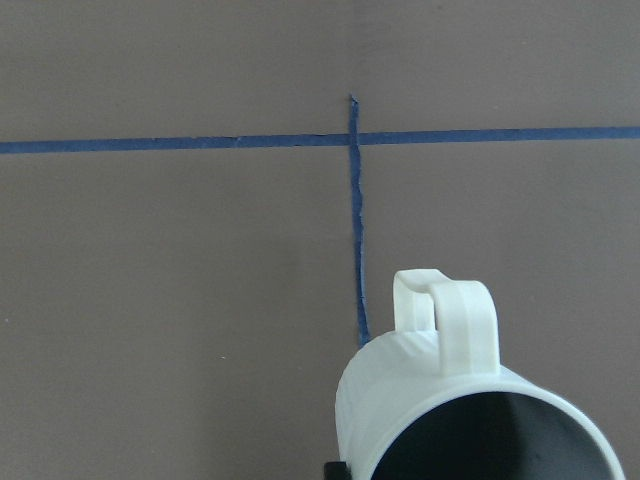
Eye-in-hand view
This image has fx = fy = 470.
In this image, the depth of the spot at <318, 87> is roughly 38.9 cm.
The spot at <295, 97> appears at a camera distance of 38.8 cm.
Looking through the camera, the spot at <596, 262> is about 38.3 cm away.
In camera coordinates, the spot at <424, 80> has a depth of 38.9 cm.
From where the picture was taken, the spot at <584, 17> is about 39.2 cm away.
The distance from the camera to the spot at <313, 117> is 38.8 cm.
